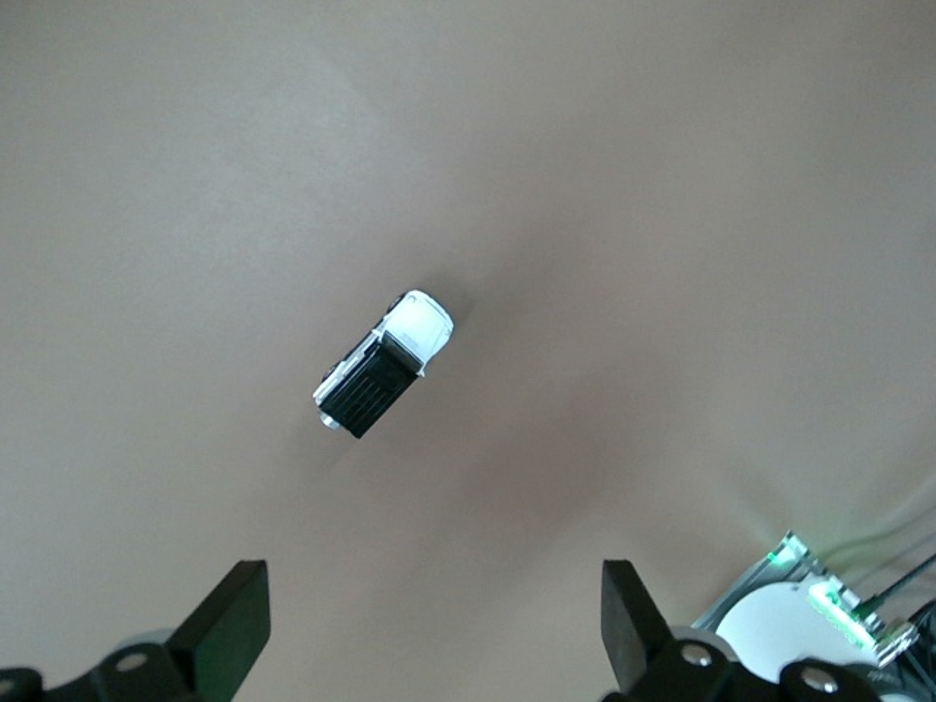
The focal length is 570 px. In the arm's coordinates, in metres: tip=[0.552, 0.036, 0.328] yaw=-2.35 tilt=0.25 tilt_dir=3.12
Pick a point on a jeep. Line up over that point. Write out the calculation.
Jeep: pixel (382, 367)
Spot straight below the gripper: (392, 337)
Gap right in the picture ≈ -0.009 m
Gap up in the picture ≈ -0.020 m
Picture right, in the arm's axes = (cos(yaw), sin(yaw)) = (cos(-2.35), sin(-2.35)) = (-0.703, -0.711)
Picture up, in the arm's axes = (-sin(yaw), cos(yaw)) = (0.711, -0.703)
Move = gap right * picture right + gap up * picture up = -0.009 * (-0.703, -0.711) + (-0.020) * (0.711, -0.703) = (-0.008, 0.020) m
Target = tip + move = (0.552, 0.036) + (-0.008, 0.020) = (0.544, 0.056) m
Distance to move = sqrt((-0.008)^2 + 0.020^2) = 0.022 m
Already lined up (within 0.02 m)? 0.022 >= 0.02, so no
